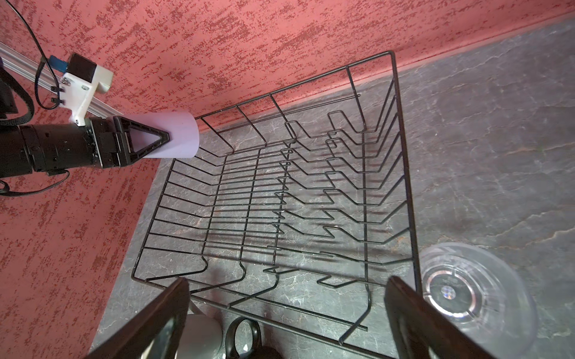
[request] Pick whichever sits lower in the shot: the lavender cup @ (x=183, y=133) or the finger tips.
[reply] The finger tips.
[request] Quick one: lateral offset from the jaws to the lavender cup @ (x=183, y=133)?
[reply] Left by 182 mm.
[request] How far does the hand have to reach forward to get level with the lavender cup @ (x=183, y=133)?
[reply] 307 mm.
